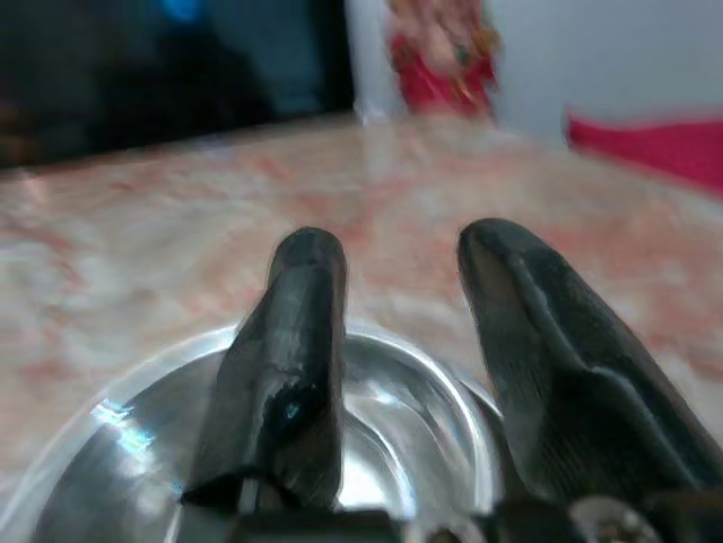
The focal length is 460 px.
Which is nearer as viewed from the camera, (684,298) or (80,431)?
(80,431)

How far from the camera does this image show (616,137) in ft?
2.774

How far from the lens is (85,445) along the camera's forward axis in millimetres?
154

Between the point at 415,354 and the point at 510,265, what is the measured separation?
10.3 cm

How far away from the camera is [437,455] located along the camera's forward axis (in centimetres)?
16.0

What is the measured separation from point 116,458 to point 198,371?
39 millimetres

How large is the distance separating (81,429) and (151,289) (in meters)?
0.204

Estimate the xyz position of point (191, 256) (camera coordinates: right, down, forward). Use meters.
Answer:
(-0.147, -0.009, 0.394)

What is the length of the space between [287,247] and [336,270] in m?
0.014

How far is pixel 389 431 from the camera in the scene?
0.176 meters

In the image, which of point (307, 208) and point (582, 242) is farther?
point (307, 208)

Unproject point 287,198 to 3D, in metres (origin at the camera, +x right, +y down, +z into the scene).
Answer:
(-0.085, -0.078, 0.524)

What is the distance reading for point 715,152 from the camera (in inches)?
30.47

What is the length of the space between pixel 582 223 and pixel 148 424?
1.154 ft

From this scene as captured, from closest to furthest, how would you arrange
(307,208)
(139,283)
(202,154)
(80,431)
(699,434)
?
(699,434)
(80,431)
(139,283)
(307,208)
(202,154)

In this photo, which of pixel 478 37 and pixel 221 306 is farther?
pixel 478 37

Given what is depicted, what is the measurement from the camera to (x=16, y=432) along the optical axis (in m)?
0.221

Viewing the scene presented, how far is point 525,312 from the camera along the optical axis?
0.223 ft

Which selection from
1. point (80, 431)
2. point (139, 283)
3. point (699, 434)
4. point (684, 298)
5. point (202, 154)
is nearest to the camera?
point (699, 434)

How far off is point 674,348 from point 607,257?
0.344 ft

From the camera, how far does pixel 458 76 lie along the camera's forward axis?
3.424ft

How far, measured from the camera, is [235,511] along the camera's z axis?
0.061 meters

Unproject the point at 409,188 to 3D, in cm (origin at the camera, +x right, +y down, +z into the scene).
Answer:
(5.4, -8.7, 51.2)
